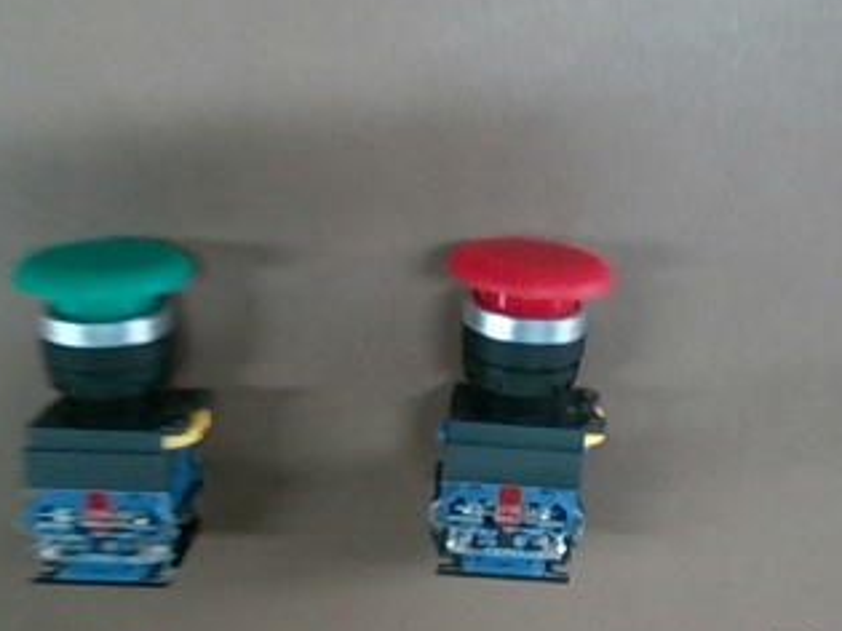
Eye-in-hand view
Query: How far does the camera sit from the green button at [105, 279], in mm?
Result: That's 234 mm.
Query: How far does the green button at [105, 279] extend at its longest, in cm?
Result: Probably 3.8 cm.
